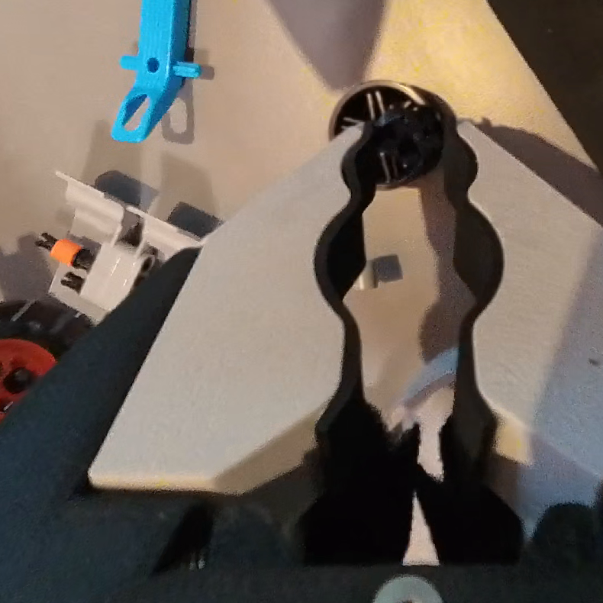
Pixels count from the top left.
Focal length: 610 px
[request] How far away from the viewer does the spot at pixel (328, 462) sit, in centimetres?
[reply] Around 8 cm.
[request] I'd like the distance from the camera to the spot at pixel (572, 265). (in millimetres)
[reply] I'd say 85 mm.
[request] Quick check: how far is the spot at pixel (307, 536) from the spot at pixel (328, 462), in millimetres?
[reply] ~152 mm
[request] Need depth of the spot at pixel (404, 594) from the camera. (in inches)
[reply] It's roughly 2 in from the lens.
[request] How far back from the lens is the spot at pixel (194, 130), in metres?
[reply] 0.21 m, roughly.
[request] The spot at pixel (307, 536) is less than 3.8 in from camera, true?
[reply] Nope.
